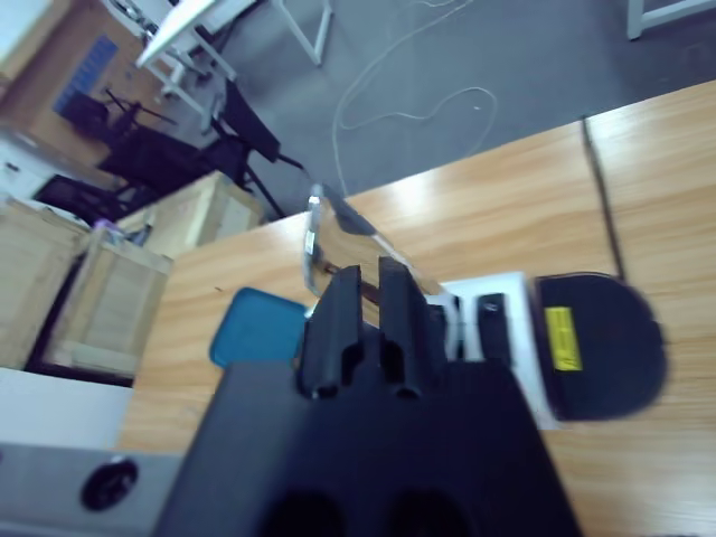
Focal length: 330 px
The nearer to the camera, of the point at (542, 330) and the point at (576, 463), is the point at (542, 330).
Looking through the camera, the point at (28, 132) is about 326 centimetres away.
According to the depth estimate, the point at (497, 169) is 53 centimetres from the camera.
